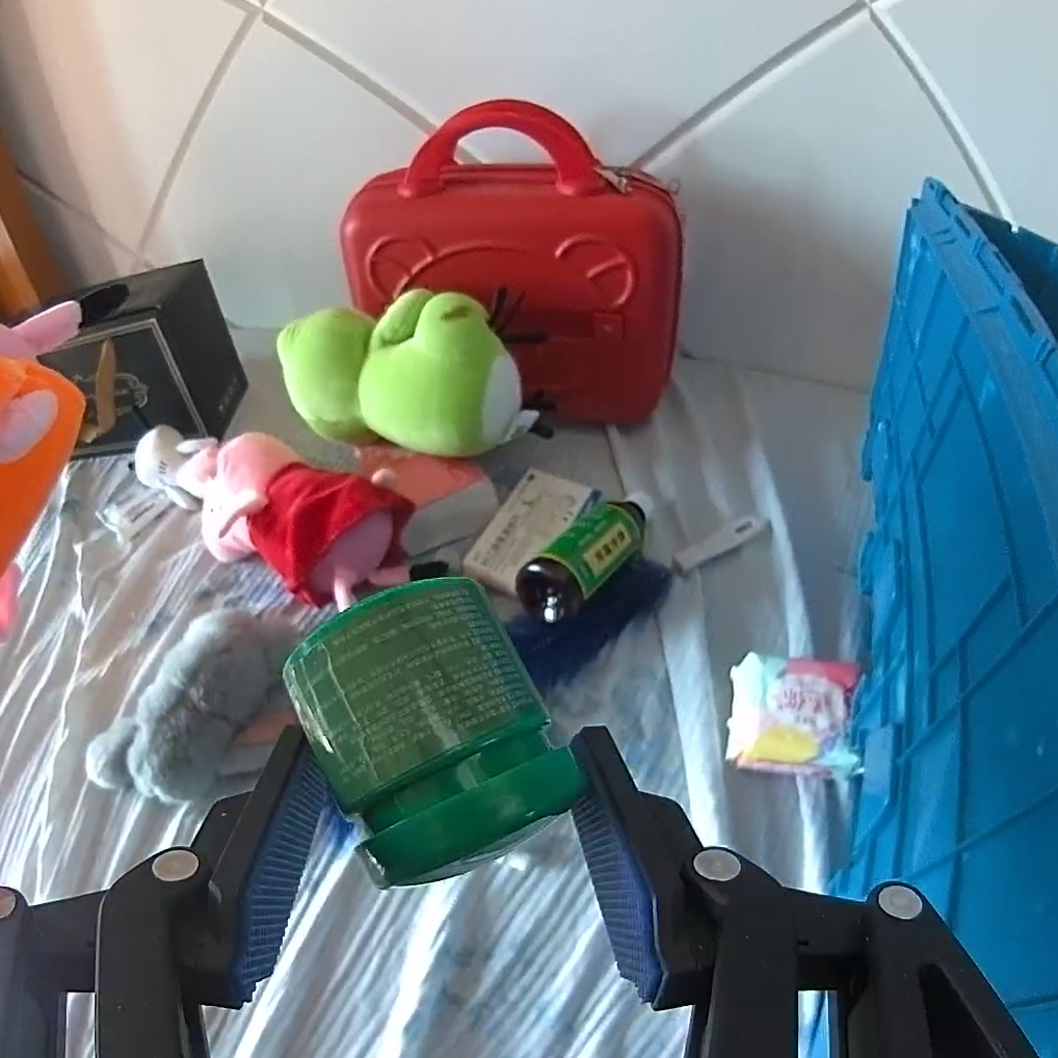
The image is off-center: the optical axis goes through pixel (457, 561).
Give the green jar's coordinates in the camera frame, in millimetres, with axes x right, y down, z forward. (-5, 19, 94)
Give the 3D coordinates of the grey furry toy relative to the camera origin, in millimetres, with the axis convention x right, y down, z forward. (-153, 74, 396)
